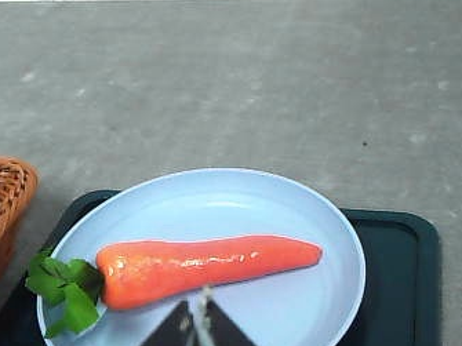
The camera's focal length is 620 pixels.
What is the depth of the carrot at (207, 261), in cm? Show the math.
True span ≈ 13.3 cm
Edge pixels: (103, 279), (314, 244)
Apparent span = √((314 - 103)² + (279 - 244)²) = 214 px
Depth = focal length · true span / apparent span = 620 · 13.3 / 214 = 38.5 cm
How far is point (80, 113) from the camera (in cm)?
60.4
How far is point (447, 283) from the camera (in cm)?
38.0
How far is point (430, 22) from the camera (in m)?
0.639
